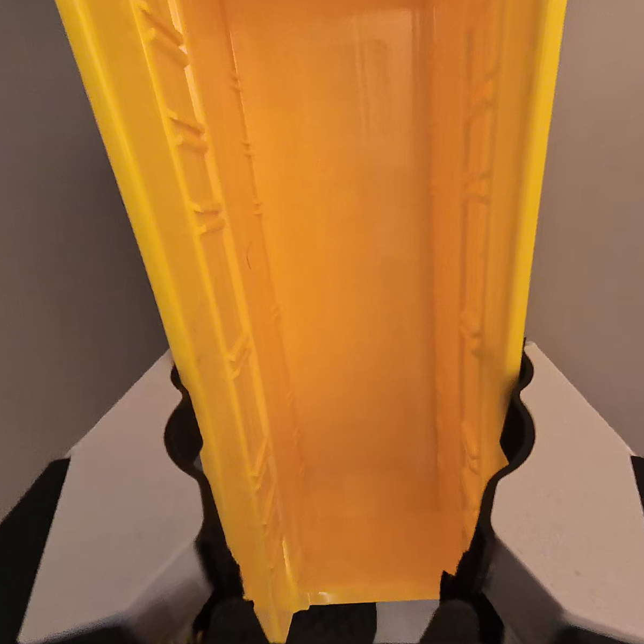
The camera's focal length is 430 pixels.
how much behind the spot at (72, 479) is the spot at (333, 202)
A: 218 mm B: 38 mm C: 121 mm D: 68 mm

C: 121 mm

What's the spatial distance between the spot at (524, 78) and the spot at (568, 82)?
A: 523 mm B: 185 mm C: 261 mm D: 370 mm

B: 185 mm

From where the camera sits, does the spot at (524, 78) lie nearer than the spot at (310, 279)?
A: Yes B: No

A: Yes

Is the spot at (568, 82) more than 600 mm from where the picture was taken?
A: No B: Yes

A: No

camera to the spot at (527, 388) distance pls
A: 100 mm B: 208 mm

A: 100 mm

Please estimate how far the spot at (310, 279) lies from the spot at (72, 479).
A: 70 mm B: 148 mm

B: 148 mm

Depth reading at the spot at (358, 235)?
A: 77 mm B: 206 mm C: 337 mm D: 126 mm

B: 206 mm

